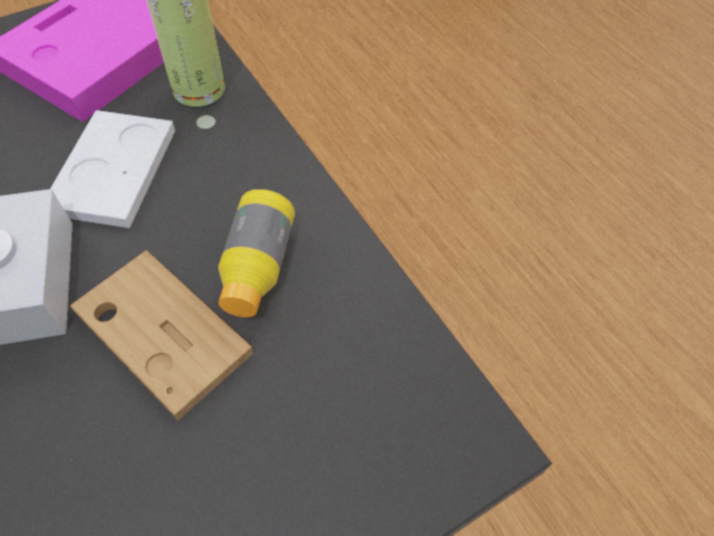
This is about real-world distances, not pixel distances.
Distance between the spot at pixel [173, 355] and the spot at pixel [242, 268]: 3 inches
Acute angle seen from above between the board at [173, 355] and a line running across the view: 43°
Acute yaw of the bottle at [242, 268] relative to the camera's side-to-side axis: 81°
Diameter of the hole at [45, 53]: 1 inch
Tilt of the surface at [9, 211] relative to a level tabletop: 0°
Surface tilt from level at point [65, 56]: 1°
